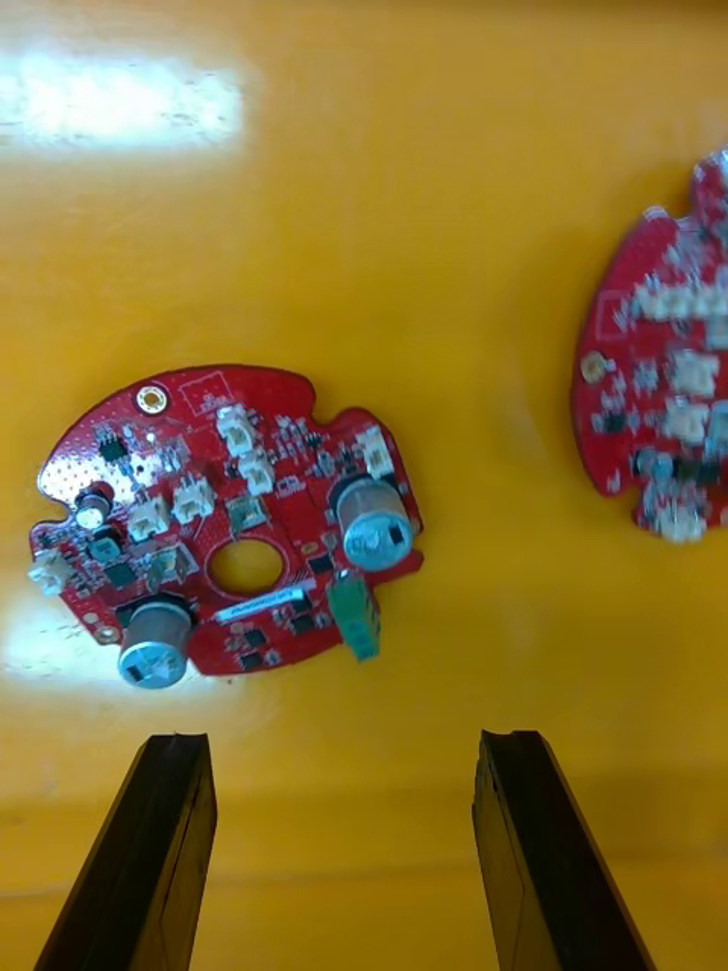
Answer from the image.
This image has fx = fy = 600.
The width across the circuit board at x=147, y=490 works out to 8.6 cm.
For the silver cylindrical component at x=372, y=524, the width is 1.5 cm.
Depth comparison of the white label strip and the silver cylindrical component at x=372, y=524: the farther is the white label strip.
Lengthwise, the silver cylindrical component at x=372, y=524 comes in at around 2.1 cm.
